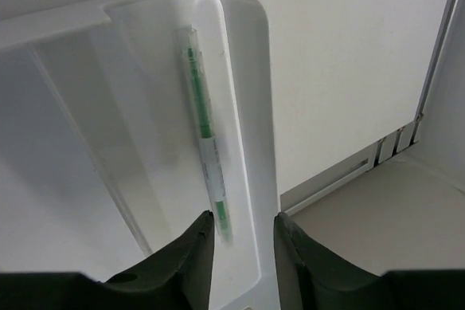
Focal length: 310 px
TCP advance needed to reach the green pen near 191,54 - 2.1 in
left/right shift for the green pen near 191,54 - Left 0.9 in
